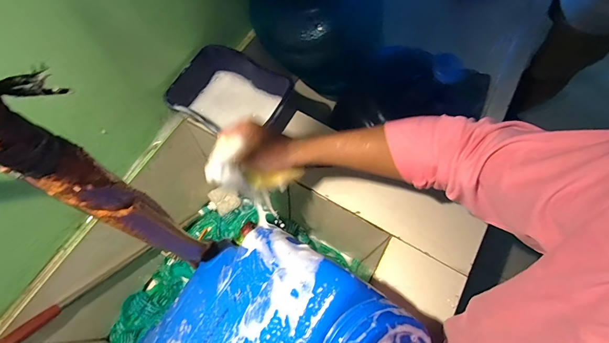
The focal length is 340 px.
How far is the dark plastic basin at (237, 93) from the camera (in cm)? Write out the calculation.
Edges: (168, 88), (293, 88)
True size ≈ 23.8 cm
Apparent size = 293 - 168 = 125 px
Depth = focal length × true size / apparent size = 340 × 23.8 / 125 = 64.7 cm
